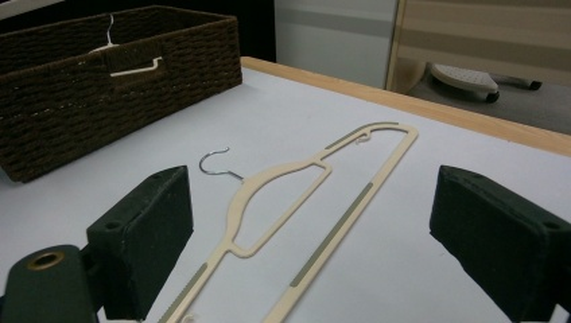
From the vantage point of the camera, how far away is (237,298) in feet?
0.76

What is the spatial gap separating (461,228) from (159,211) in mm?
85

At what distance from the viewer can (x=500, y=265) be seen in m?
0.07

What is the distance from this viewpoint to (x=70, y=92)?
0.36 metres

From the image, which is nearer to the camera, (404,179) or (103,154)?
(404,179)

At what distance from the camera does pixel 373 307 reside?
21.8 cm

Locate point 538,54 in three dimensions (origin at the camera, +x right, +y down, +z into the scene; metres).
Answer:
(0.954, -0.403, 1.097)

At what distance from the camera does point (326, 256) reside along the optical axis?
0.832 feet

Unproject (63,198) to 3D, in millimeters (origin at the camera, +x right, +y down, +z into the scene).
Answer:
(-256, 43, 336)

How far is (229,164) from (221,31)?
25.1cm

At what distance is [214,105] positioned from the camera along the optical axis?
499 millimetres

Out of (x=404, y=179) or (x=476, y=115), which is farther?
(x=476, y=115)

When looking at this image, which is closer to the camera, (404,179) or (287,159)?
(404,179)

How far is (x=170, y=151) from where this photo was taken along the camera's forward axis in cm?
39.8

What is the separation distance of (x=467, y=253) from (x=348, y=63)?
1.62 meters

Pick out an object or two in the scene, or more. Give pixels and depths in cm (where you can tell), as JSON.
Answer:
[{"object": "dark wicker basket", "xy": [115, 74], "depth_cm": 39.9}, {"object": "cream hanger", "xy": [299, 202]}]

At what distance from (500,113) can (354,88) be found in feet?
4.58

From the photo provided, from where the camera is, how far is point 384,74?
149.6 centimetres
